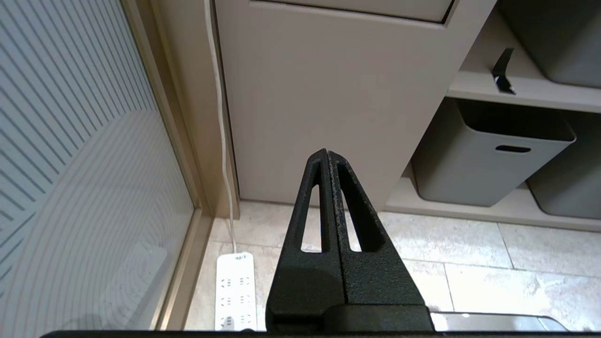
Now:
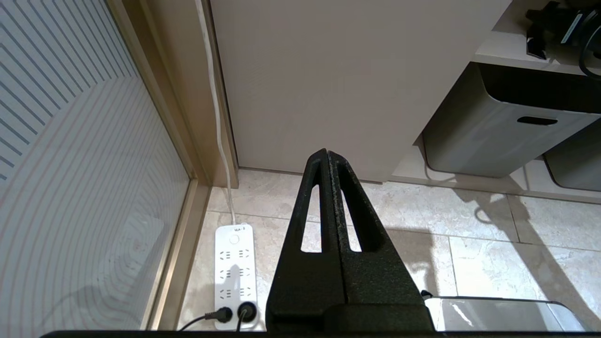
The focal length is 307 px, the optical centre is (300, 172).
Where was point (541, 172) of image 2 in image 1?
[528, 200]
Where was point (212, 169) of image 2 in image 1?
[216, 200]
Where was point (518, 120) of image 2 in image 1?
[496, 148]
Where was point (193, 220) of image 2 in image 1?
[196, 248]
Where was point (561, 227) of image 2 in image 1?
[553, 254]
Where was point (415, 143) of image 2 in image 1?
[405, 174]
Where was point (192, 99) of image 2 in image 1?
[201, 132]
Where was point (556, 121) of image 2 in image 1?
[529, 149]
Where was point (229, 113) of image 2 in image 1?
[233, 146]
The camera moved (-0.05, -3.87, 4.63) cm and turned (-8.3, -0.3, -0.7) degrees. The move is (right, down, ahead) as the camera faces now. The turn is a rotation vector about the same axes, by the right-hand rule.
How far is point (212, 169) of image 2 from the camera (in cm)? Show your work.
In image 1: (216, 200)
Lens distortion: small
Corrected for the turn = (216, 200) rotated by (8.3, 0.3, 0.7) degrees = (218, 154)
Shift in y = 154 − 169 = -15 px
Pixels from centre = 154 − 172 = -18 px
Depth = (focal length × move down − pixels from centre × move ahead) ÷ shift = (307 × (-3.87) − (-18) × 4.63) ÷ (-15) = (-1188.09 − (-83.34)) ÷ (-15) = -1104.75 ÷ (-15) = 73.7 cm
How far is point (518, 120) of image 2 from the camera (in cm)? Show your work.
In image 1: (496, 148)
Lens distortion: small
Corrected for the turn = (496, 148) rotated by (8.3, 0.3, 0.7) degrees = (503, 105)
Shift in x = 503 − 518 = -15 px
Pixels from centre = 503 − 300 = 203 px
Depth = (focal length × move right − pixels from centre × move ahead) ÷ shift = (307 × (-0.05) − 203 × 4.63) ÷ (-15) = (-15.35 − 939.89) ÷ (-15) = -955.24 ÷ (-15) = 63.7 cm
